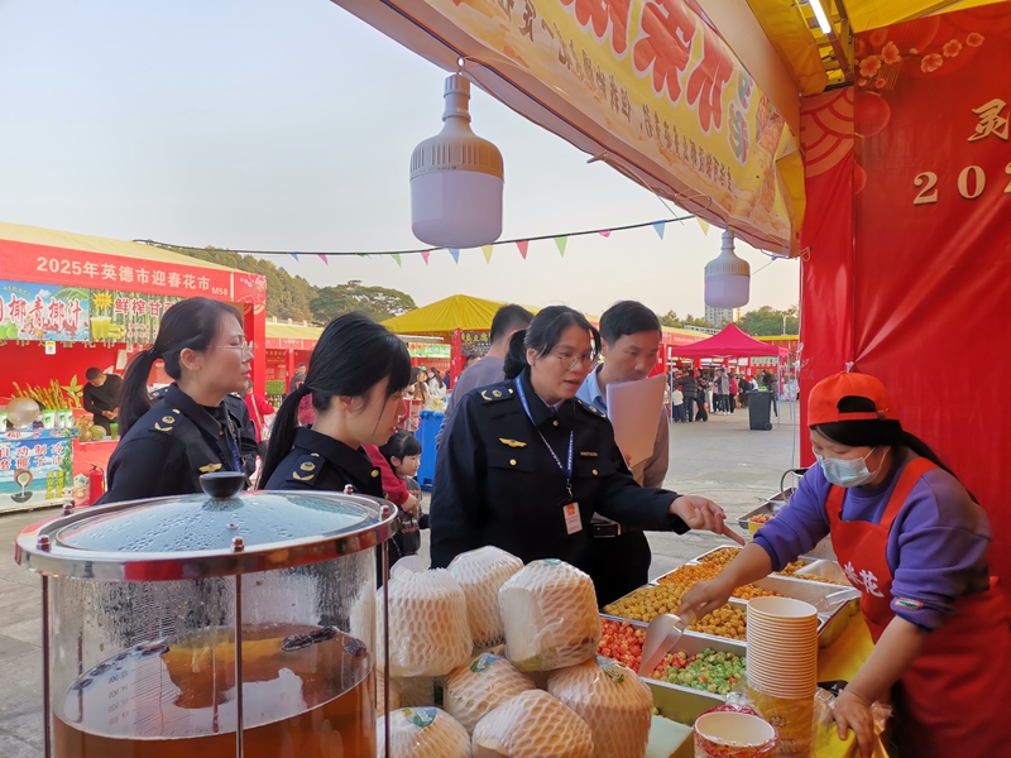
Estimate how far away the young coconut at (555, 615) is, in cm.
97.0
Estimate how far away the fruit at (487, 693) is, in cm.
102.0
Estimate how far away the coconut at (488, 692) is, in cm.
102.0
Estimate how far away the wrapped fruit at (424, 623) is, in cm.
100.0
